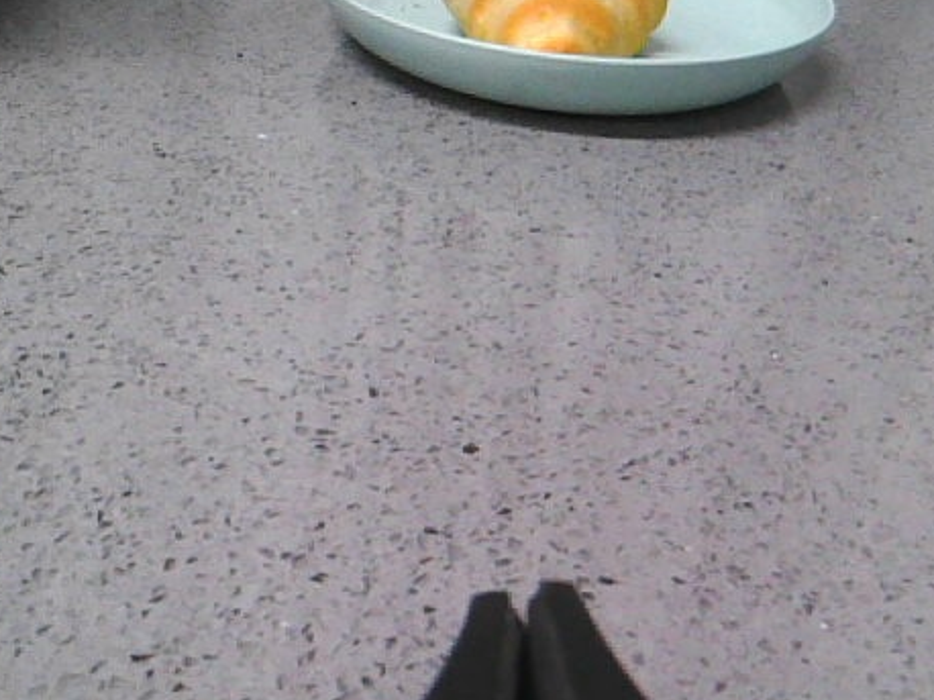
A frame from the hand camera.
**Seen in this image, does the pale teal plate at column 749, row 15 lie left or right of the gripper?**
right

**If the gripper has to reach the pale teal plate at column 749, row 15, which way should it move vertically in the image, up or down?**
up

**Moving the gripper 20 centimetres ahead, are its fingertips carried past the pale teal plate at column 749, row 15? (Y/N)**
N

